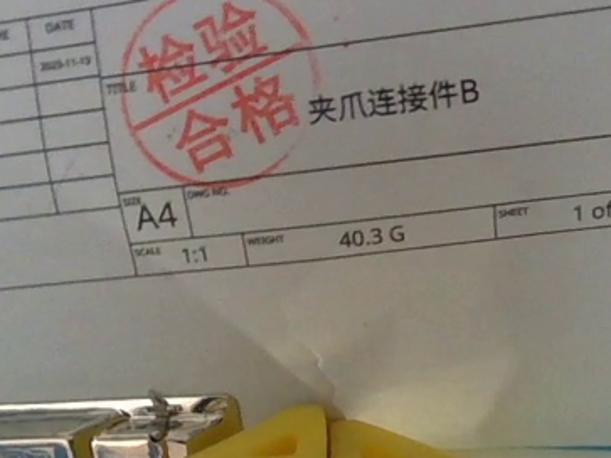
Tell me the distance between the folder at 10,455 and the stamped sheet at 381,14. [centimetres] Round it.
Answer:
~8 centimetres
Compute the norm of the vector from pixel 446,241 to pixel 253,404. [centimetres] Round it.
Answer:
~4 centimetres
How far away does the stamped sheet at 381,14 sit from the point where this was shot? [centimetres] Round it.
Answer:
~8 centimetres
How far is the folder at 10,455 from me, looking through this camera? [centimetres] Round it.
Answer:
~10 centimetres
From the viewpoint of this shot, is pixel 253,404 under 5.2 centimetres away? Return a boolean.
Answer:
false
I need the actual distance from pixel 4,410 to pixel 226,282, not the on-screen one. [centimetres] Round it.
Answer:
~4 centimetres
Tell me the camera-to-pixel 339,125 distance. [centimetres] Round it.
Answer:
~8 centimetres
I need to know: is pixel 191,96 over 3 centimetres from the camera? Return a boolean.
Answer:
true
